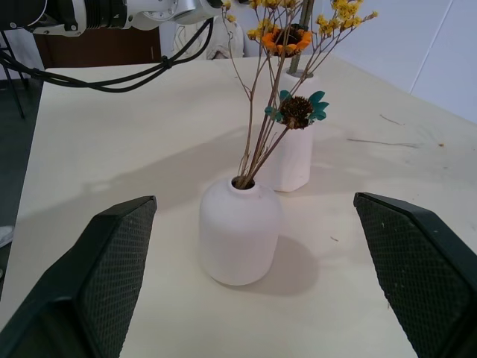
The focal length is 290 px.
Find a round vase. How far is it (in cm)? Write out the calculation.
Location: (239, 220)
Opposite edges: (199, 225), (276, 240)
Span in pixels = sqrt((276 - 199)^2 + (240 - 225)^2) = 78 px
Real span: about 6.7 cm
Depth = focal length * real span / span in pixels = 290 * 6.7 / 78 = 24.9 cm
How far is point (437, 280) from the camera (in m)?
0.06
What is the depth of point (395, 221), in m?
0.08
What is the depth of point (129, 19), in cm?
32.1
